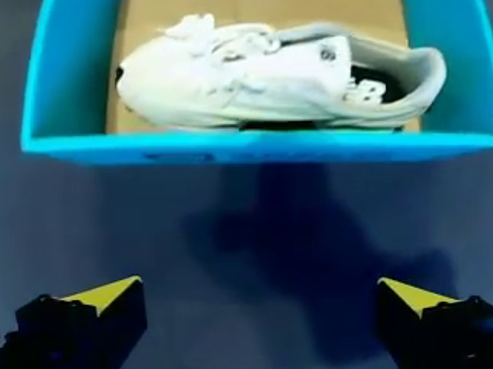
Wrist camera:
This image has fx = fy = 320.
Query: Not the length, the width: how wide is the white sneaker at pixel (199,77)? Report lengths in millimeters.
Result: I'd estimate 73 mm.
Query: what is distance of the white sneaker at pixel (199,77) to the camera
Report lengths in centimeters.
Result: 24.7 cm, roughly.
